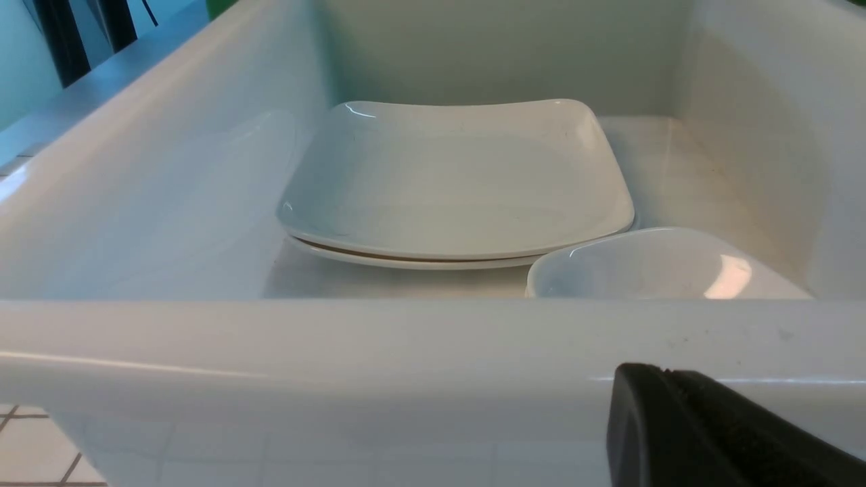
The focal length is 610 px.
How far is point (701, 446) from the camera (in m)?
0.086
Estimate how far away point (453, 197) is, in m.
0.454
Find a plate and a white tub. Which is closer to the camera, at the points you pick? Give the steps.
Plate: pixel (455, 183), depth ≈ 47.0 cm
White tub: pixel (208, 384), depth ≈ 12.5 cm
Compare the depths: 12.5 < 47.0
Closer to the camera: white tub
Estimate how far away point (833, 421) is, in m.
0.121
